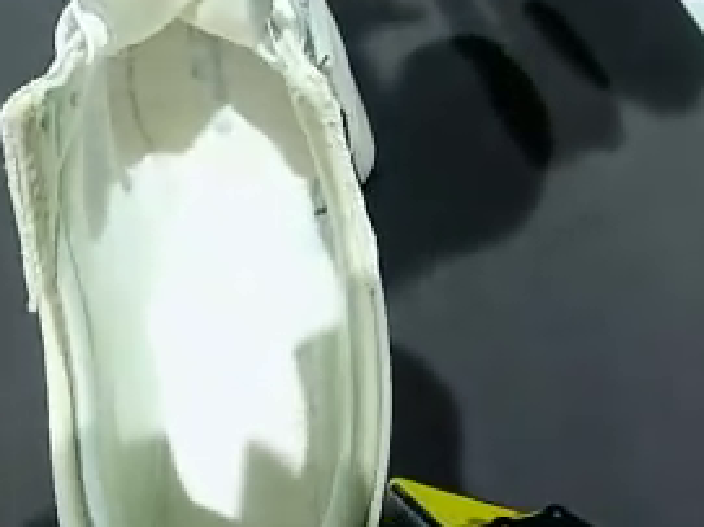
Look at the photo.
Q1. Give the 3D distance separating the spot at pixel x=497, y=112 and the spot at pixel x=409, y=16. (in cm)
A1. ~7cm

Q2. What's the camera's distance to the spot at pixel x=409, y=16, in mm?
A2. About 262mm from the camera.

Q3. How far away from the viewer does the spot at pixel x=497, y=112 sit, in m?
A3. Close to 0.25m.

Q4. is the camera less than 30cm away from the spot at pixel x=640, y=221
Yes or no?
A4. Yes.

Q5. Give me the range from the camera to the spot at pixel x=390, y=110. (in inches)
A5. It's about 9in away.

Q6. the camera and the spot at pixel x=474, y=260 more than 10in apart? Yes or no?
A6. No.

